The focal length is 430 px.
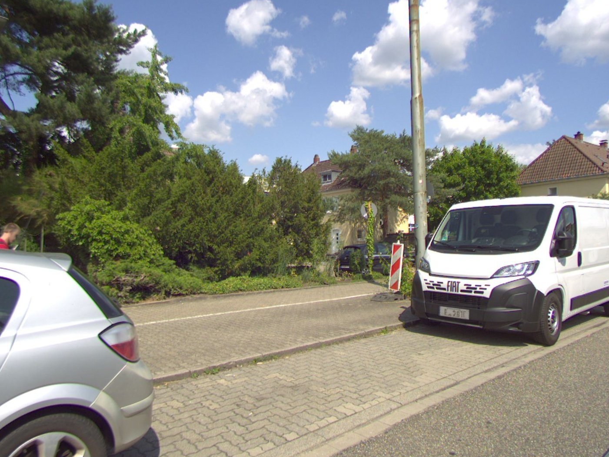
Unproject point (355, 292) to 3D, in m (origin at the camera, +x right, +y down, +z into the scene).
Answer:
(1.31, 1.61, 11.30)

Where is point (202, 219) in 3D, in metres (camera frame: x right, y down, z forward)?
(-2.97, -0.26, 12.35)

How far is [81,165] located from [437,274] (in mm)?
9060

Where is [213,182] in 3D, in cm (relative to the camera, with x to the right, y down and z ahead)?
(-282, -137, 1324)

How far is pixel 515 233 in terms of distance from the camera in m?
7.87

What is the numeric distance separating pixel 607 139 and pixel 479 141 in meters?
13.9

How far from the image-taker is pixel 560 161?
38.3m

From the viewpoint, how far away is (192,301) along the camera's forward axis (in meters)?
9.59

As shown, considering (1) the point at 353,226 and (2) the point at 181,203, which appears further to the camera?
(1) the point at 353,226

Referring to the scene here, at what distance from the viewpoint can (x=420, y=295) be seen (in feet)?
22.7

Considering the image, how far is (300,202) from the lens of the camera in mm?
15177

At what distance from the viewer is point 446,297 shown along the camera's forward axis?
6.58 m

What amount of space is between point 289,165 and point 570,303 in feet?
35.9

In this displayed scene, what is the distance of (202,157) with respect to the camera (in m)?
13.7

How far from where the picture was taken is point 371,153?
1382 inches

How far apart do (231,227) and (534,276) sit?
9340 millimetres

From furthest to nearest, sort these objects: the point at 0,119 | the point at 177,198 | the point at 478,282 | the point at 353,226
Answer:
1. the point at 353,226
2. the point at 0,119
3. the point at 177,198
4. the point at 478,282

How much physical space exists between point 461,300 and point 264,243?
25.7 feet

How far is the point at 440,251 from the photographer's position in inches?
280

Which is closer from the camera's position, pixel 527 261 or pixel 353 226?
pixel 527 261

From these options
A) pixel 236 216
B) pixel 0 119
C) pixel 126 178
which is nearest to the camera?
pixel 126 178

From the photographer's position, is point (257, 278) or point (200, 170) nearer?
point (257, 278)

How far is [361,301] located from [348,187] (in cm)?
2884
